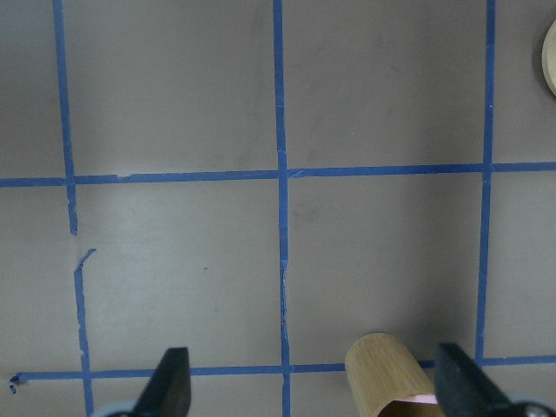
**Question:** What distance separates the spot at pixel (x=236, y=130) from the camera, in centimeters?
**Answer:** about 45.9 centimeters

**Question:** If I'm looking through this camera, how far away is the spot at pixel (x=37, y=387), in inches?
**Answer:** about 19.5 inches

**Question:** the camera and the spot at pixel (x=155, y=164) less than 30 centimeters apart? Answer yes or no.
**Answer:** no

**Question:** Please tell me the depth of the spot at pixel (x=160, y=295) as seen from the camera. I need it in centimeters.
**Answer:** about 48.2 centimeters

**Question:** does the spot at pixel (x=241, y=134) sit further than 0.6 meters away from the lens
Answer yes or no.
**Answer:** no

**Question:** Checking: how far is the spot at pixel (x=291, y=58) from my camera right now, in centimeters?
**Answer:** about 44.9 centimeters

